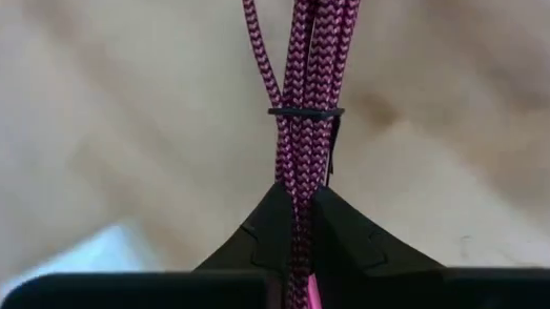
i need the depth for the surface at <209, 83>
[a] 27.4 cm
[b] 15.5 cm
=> [b] 15.5 cm
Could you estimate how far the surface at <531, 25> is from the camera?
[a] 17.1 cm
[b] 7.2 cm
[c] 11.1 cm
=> [c] 11.1 cm
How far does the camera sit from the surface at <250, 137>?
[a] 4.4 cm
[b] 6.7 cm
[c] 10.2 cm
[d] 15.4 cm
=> [d] 15.4 cm
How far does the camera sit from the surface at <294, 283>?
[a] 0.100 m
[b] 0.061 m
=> [a] 0.100 m
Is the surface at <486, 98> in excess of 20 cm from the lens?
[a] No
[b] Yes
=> [a] No
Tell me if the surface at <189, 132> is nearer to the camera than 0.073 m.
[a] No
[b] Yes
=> [a] No
